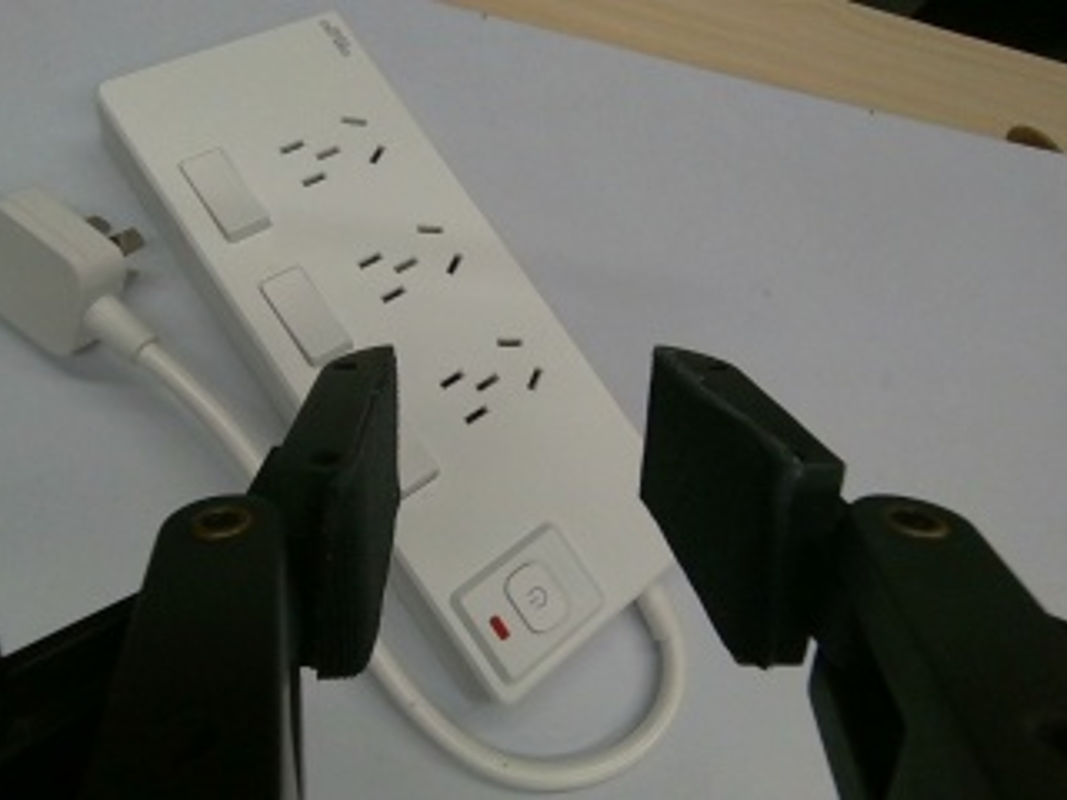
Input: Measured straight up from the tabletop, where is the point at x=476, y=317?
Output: About 24 millimeters.
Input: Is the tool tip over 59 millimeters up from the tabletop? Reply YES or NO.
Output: YES.
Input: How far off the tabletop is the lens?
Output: About 219 millimeters.
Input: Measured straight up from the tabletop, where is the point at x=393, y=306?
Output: About 24 millimeters.
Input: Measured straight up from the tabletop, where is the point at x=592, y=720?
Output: About 0 millimeters.
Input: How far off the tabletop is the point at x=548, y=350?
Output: About 24 millimeters.
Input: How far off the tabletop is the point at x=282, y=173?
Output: About 23 millimeters.
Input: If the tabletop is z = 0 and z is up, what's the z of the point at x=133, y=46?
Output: About 0 millimeters.
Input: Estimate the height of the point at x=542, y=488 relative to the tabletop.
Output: About 24 millimeters.
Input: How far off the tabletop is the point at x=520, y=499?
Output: About 24 millimeters.
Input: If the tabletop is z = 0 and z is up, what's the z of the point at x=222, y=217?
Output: About 25 millimeters.
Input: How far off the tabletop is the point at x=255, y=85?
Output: About 23 millimeters.
